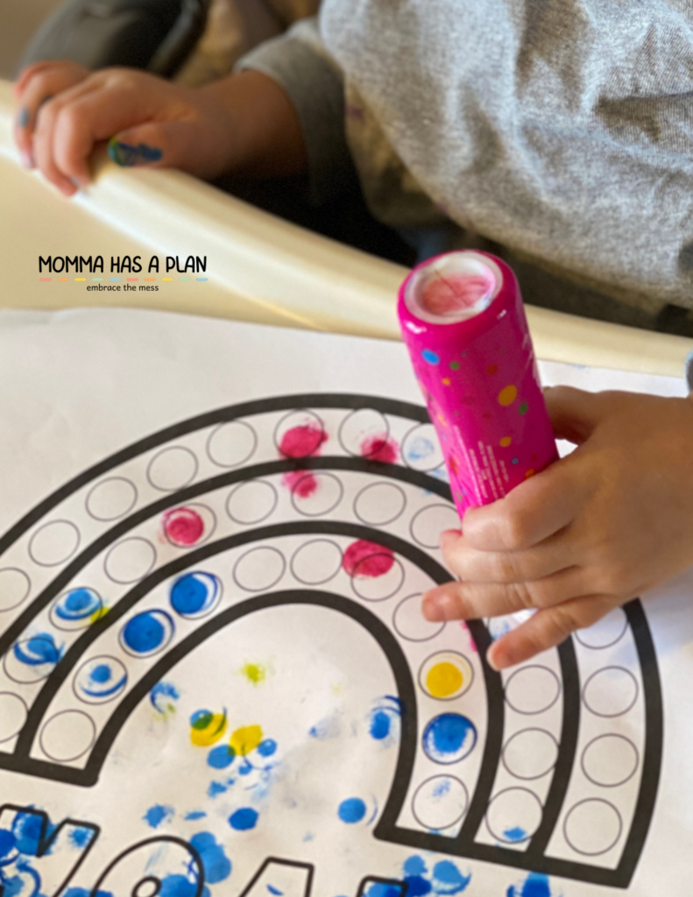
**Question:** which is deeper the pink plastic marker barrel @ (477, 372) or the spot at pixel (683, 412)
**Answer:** The spot at pixel (683, 412).

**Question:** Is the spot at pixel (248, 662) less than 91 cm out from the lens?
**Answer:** yes

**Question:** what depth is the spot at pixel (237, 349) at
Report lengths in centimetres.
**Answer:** 53.2 cm.

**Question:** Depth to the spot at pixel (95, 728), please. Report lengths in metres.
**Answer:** Roughly 0.457 m from the viewpoint.

